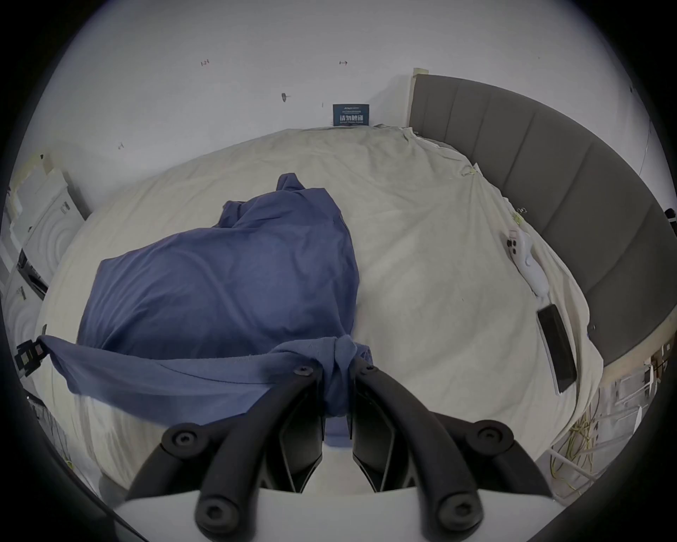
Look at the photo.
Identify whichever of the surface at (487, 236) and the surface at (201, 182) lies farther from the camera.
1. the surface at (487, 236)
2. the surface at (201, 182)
2
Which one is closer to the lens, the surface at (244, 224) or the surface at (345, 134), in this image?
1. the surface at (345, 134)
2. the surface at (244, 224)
2
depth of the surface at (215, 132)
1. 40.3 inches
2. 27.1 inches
2
